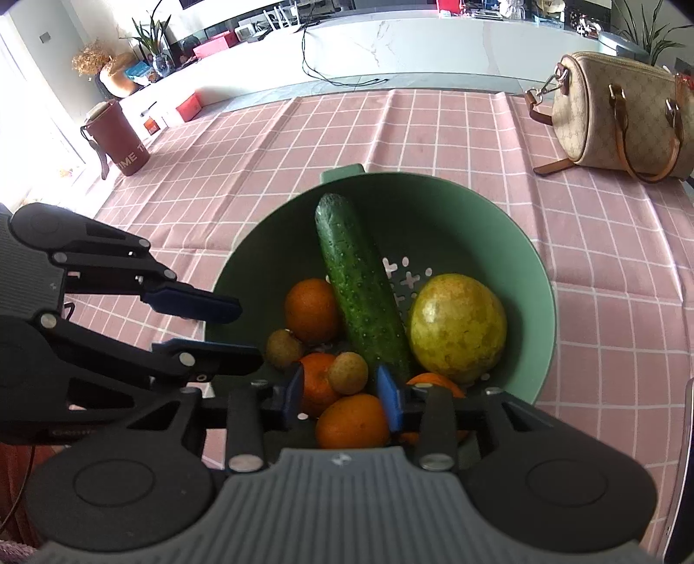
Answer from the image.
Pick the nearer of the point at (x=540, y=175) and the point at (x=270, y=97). point at (x=540, y=175)
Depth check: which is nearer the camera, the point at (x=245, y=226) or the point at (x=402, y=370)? point at (x=402, y=370)
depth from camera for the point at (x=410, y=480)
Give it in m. 0.049
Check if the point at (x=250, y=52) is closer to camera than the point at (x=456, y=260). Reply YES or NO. NO.
